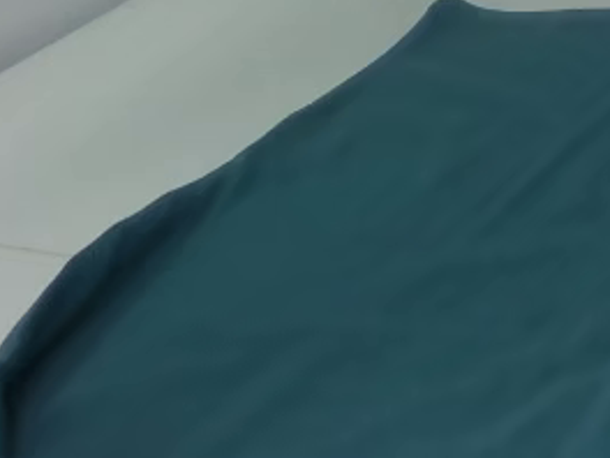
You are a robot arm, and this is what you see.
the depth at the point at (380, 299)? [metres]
About 0.58 m
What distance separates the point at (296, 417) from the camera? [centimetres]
About 52 cm
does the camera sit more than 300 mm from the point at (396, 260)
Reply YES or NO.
YES
